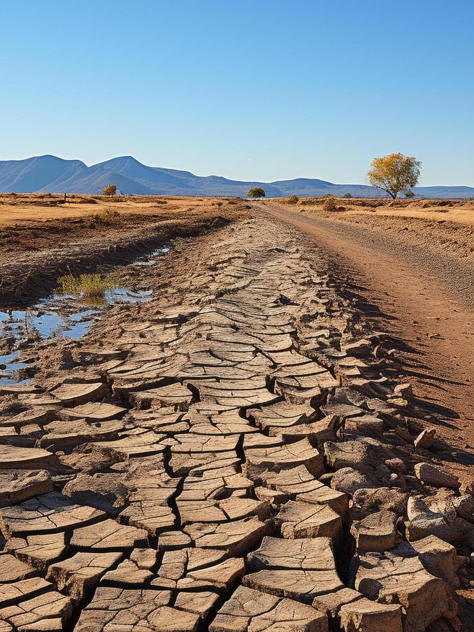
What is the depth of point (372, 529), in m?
3.611
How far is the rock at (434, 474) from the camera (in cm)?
459.4
